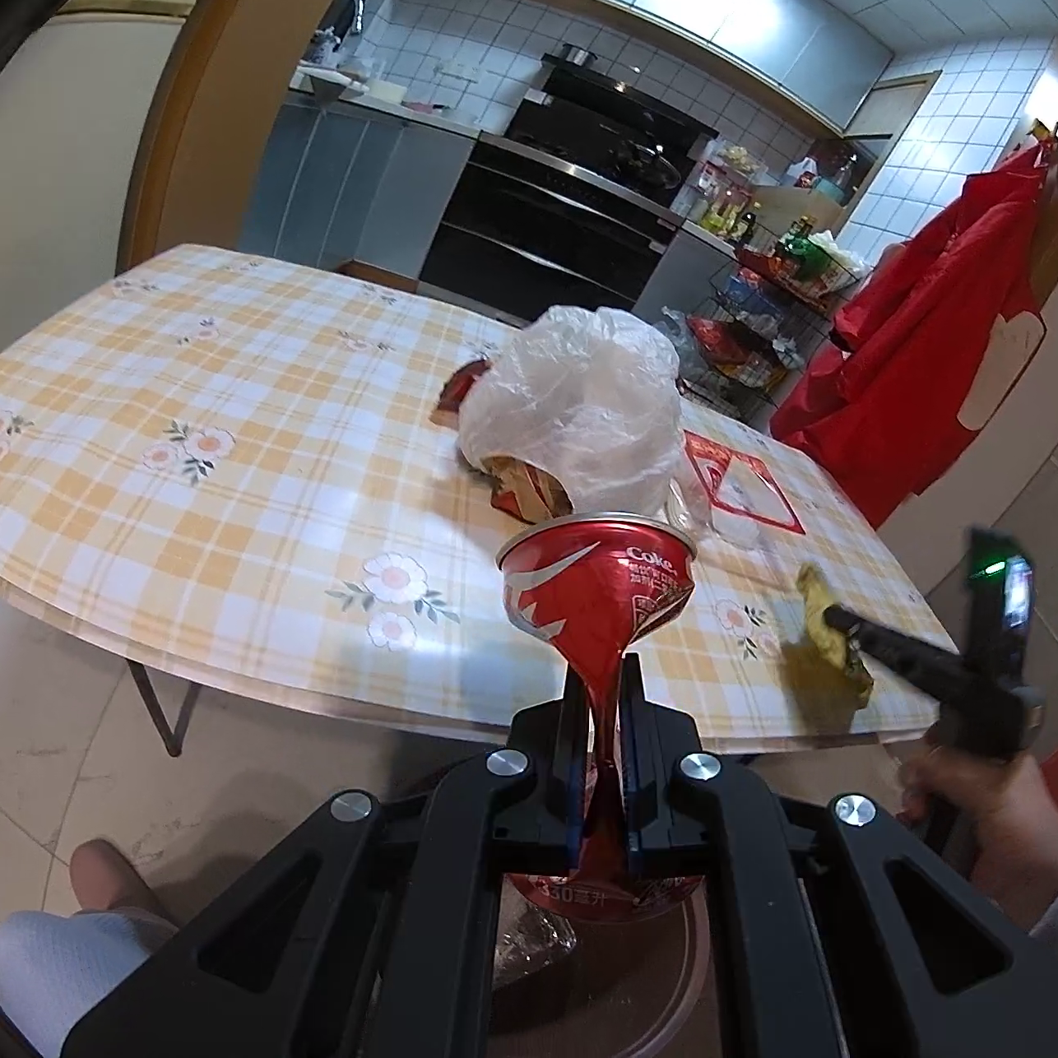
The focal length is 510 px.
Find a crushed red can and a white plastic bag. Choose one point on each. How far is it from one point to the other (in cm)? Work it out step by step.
Crushed red can: at (587, 584), depth ≈ 11.6 cm
White plastic bag: at (578, 398), depth ≈ 34.4 cm
Difference in the image plane ≈ 10.7 cm
Depth difference = 34.4 − 11.6 = 22.8 cm
Total distance = √(difference in the image plane² + depth difference²) = √(10.7² + 22.8²) = 25.2 cm
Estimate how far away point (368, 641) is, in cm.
23.8
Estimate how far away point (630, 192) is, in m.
1.678
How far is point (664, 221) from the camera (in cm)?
176.4
